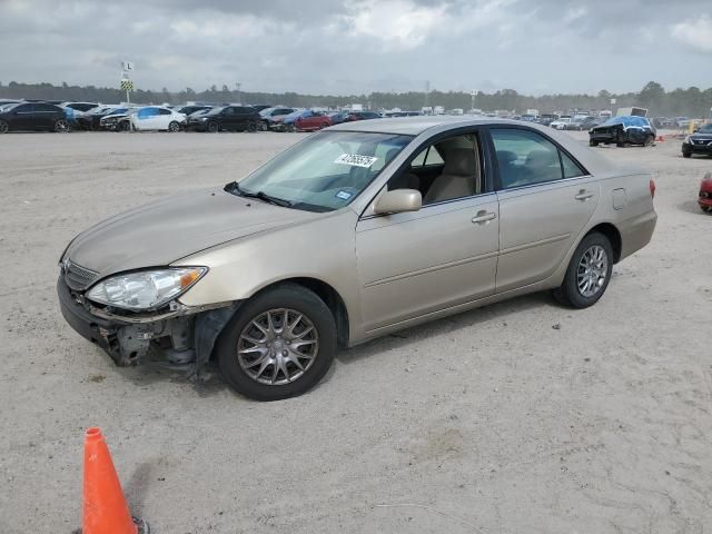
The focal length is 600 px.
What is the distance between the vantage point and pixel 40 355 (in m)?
4.21

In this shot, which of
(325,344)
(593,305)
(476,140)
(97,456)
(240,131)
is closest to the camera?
(97,456)

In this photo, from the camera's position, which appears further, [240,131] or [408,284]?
[240,131]

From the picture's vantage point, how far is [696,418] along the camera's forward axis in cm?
350

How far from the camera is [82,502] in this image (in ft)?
8.36

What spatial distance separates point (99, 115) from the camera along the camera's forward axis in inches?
1275

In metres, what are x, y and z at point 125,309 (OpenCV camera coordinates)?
(-1.25, 0.23, 3.23)

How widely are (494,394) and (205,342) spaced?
183 cm

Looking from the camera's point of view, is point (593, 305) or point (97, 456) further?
point (593, 305)

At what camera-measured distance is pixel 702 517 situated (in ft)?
8.82

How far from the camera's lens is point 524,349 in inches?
175

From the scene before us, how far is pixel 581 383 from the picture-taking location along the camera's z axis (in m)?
3.94

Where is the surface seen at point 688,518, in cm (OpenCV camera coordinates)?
(150, 113, 268)

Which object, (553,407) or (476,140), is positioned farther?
(476,140)

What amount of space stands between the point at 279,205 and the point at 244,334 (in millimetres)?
1034

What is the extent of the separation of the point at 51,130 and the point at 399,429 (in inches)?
1246

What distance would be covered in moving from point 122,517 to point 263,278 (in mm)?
1408

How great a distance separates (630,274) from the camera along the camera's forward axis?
21.1 feet

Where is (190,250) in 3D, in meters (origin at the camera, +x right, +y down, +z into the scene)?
(-0.93, -0.09, 3.36)

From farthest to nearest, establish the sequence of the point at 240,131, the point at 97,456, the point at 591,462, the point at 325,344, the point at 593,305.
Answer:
the point at 240,131
the point at 593,305
the point at 325,344
the point at 591,462
the point at 97,456

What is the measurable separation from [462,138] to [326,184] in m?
1.16

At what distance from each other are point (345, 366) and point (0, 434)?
2.09 metres

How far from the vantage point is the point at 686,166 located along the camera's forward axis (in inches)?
720
